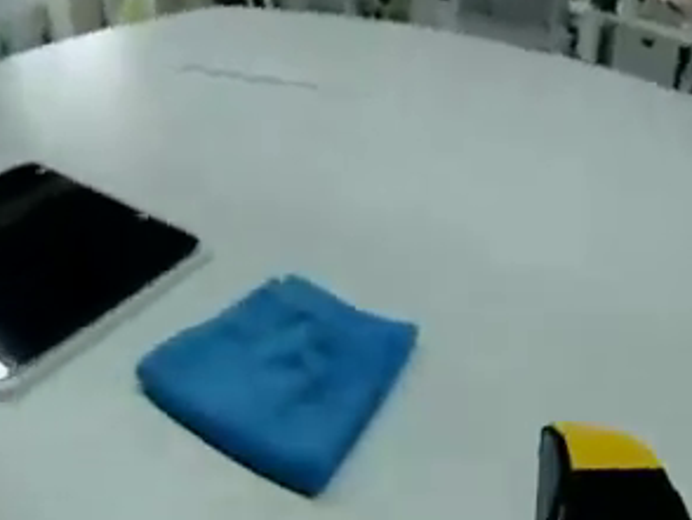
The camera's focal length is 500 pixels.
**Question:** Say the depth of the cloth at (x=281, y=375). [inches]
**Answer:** 8.3in.

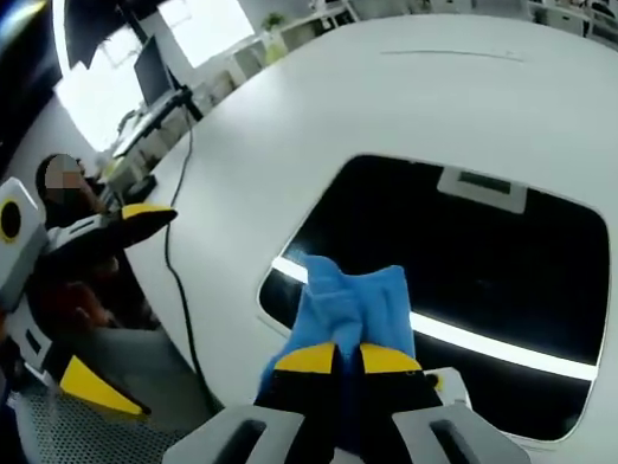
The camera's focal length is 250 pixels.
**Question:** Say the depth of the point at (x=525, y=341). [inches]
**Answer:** 3.3in.

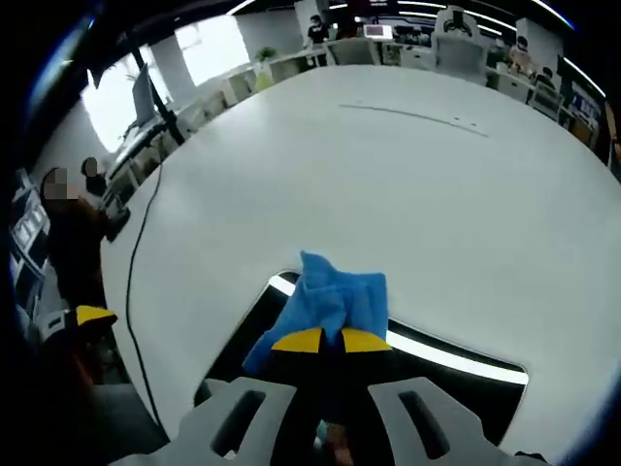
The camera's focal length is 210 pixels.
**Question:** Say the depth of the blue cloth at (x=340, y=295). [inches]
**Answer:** 4.5in.

